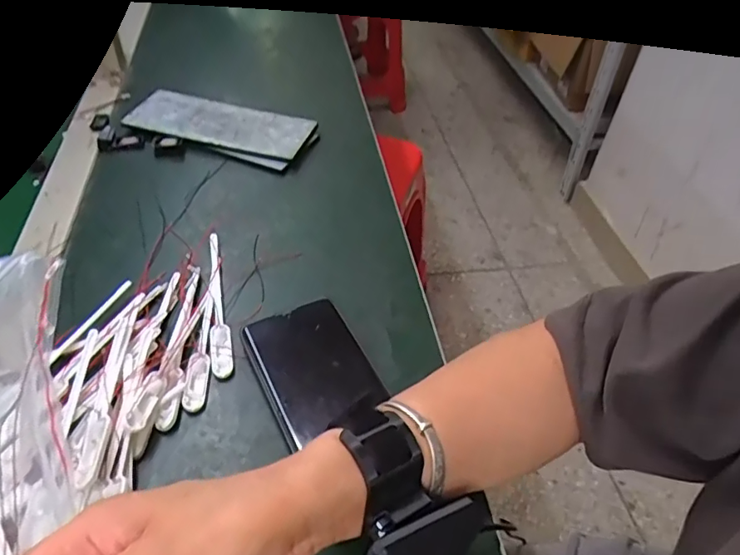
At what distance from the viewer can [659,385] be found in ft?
0.944

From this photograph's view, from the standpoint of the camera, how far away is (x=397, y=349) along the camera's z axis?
1.317 feet

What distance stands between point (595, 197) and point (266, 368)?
1652 millimetres

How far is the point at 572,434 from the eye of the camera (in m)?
0.339

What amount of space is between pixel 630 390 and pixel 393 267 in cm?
21.9

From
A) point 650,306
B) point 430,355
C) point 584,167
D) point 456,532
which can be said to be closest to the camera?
point 456,532

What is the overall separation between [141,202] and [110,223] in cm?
4.2

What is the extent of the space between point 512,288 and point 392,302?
3.591 feet

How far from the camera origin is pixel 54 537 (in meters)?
0.231

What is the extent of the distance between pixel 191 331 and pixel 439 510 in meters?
0.222

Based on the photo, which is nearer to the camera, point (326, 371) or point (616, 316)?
point (616, 316)

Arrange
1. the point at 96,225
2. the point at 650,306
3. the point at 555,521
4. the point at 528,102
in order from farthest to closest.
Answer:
the point at 528,102, the point at 555,521, the point at 96,225, the point at 650,306

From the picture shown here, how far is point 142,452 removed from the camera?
0.337 meters

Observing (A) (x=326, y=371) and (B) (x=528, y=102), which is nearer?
(A) (x=326, y=371)

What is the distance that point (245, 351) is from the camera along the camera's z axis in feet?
1.288

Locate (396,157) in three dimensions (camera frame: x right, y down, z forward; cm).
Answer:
(5.4, -25.0, 112.5)

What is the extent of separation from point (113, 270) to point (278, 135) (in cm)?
23.6

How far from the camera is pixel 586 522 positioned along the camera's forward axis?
104.6cm

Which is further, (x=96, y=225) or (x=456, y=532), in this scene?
(x=96, y=225)

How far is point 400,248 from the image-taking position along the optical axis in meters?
0.486

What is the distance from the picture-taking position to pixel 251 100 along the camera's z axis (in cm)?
71.7

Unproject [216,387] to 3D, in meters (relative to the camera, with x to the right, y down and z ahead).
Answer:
(-0.106, 0.076, 0.375)

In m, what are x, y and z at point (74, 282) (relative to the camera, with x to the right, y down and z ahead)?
(-0.237, 0.004, 0.433)
